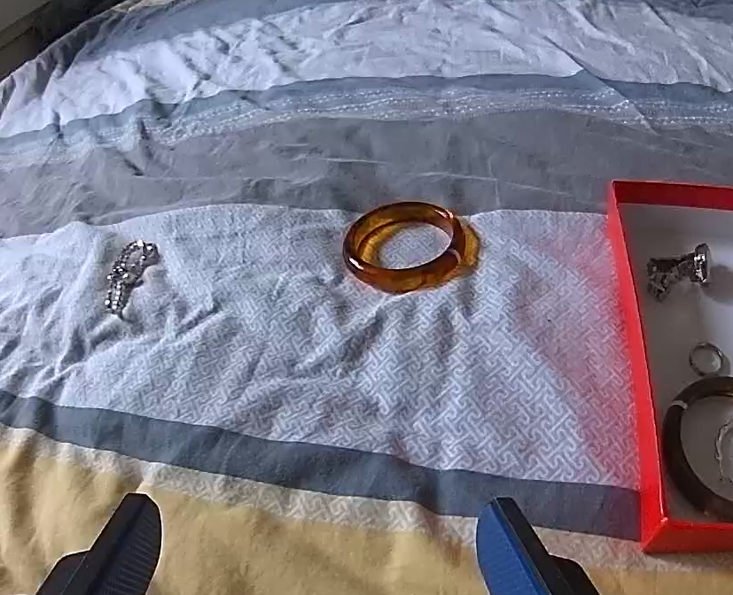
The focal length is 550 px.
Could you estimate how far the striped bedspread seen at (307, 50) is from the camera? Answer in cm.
66.7 centimetres
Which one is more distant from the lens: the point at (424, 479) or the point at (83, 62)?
the point at (83, 62)
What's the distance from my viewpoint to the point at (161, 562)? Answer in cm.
21.5 centimetres
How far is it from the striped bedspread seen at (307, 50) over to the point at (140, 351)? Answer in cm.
50.8 centimetres
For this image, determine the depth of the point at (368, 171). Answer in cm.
40.9 centimetres
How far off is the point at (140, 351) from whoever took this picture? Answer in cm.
31.3 centimetres
